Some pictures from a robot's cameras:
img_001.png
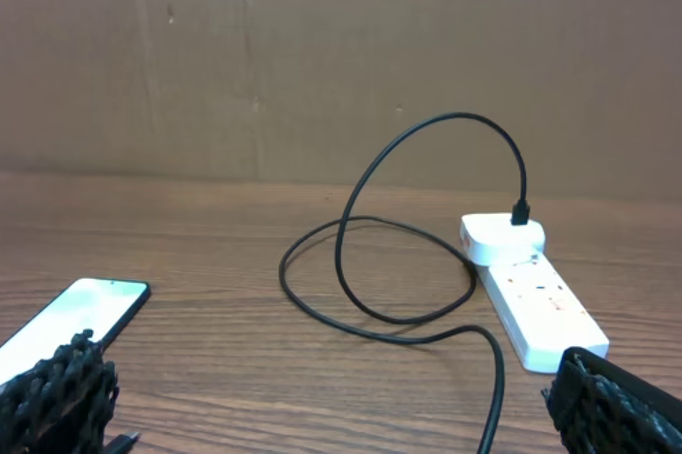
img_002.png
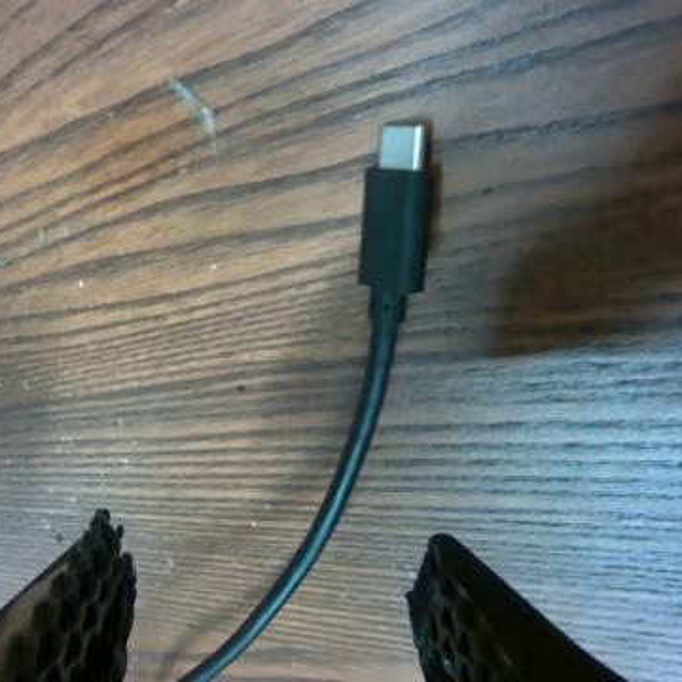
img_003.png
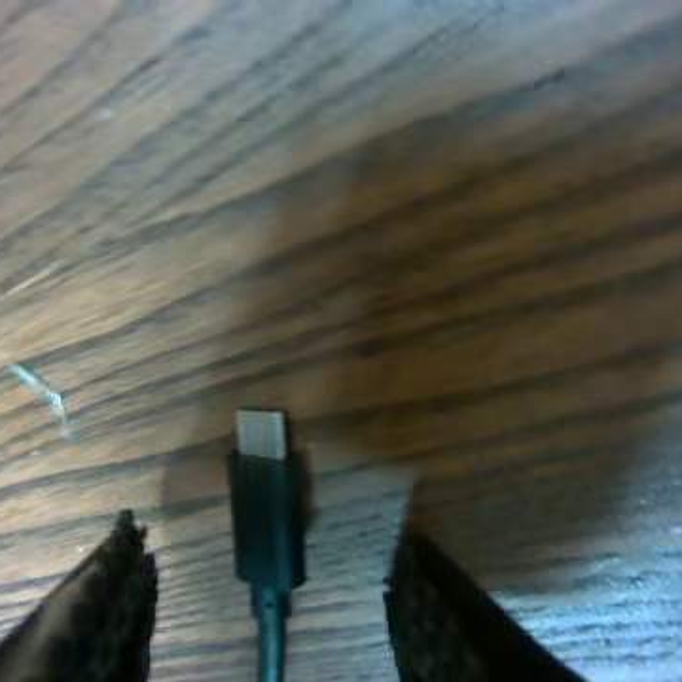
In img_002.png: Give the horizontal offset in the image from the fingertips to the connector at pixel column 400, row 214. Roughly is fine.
Right 0.02 m.
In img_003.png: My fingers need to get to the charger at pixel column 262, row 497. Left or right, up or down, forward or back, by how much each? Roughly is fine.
Left 0.00 m; up 0.01 m; forward 0.00 m.
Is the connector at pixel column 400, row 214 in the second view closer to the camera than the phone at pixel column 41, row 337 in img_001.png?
Yep.
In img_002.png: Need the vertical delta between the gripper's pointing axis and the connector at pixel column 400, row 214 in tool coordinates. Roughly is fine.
Up 0.05 m.
